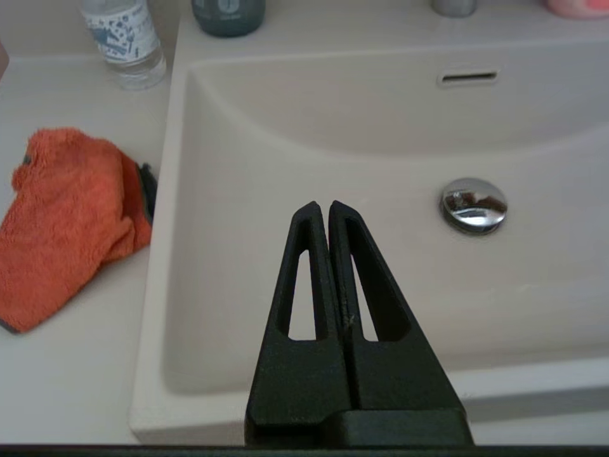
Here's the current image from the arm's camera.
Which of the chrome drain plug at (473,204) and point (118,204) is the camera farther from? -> The chrome drain plug at (473,204).
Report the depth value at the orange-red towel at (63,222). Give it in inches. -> Approx. 11.9 in.
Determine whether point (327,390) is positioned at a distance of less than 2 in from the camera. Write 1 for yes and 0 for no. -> 0
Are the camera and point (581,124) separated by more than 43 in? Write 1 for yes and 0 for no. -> 0
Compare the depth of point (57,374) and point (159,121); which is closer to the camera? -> Point (57,374).
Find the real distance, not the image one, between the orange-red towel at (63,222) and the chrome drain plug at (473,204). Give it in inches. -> Approx. 15.3 in.
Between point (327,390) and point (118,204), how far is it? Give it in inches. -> Approx. 11.5 in.
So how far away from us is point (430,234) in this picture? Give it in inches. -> Approx. 17.0 in.
